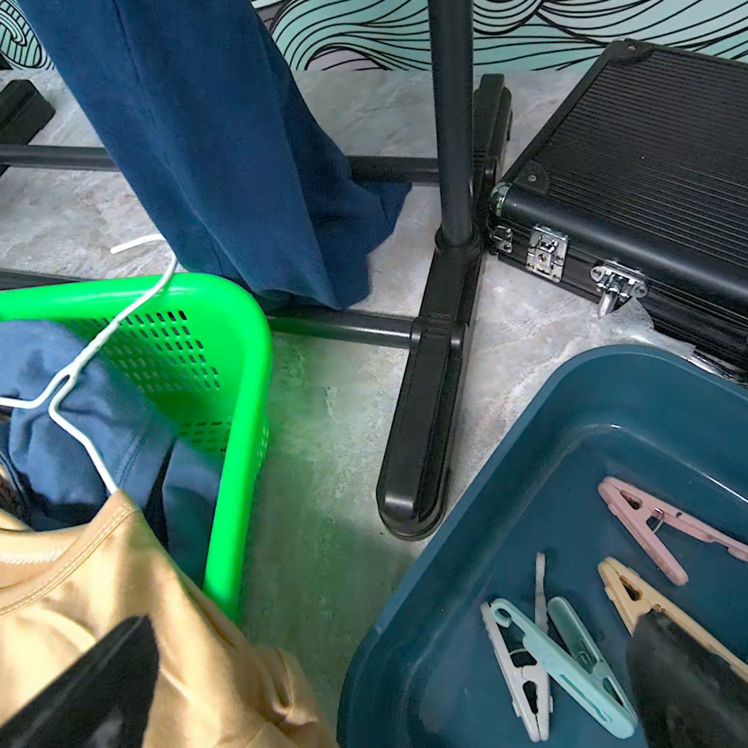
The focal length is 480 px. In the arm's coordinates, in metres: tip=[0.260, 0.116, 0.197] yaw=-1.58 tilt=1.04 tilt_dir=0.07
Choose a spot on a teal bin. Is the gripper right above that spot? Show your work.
Teal bin: pixel (426, 612)
Going straight down, the gripper lands at: (432, 677)
Gap right in the image ≈ 0.000 m
Gap up in the image ≈ 0.027 m
Image right, in the arm's axes = (cos(yaw), sin(yaw)) = (cos(-1.58), sin(-1.58)) = (-0.009, -1.000)
Image up, in the arm's axes = (-sin(yaw), cos(yaw)) = (1.000, -0.009)
Move = gap right × image right + gap up × image up = 0.000 × (-0.009, -1.000) + 0.027 × (1.000, -0.009) = (0.027, 0.000) m
Target = tip + move = (0.260, 0.116) + (0.027, 0.000) = (0.287, 0.116) m
Length of the move = √(0.027² + 0.000²) = 0.027 m
Lined up (within 0.02 m)? 0.027 ≥ 0.02, so no
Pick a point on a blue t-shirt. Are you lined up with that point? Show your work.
Blue t-shirt: pixel (84, 418)
Going straight down, the gripper lands at: (432, 677)
Gap right in the image ≈ -0.180 m
Gap up in the image ≈ 0.110 m
Image right, in the arm's axes = (cos(yaw), sin(yaw)) = (cos(-1.58), sin(-1.58)) = (-0.009, -1.000)
Image up, in the arm's axes = (-sin(yaw), cos(yaw)) = (1.000, -0.009)
Move = gap right × image right + gap up × image up = -0.180 × (-0.009, -1.000) + 0.110 × (1.000, -0.009) = (0.112, 0.179) m
Target = tip + move = (0.260, 0.116) + (0.112, 0.179) = (0.372, 0.295) m
Length of the move = √(0.112² + 0.179²) = 0.211 m
Lined up (within 0.02 m)? 0.211 ≥ 0.02, so no
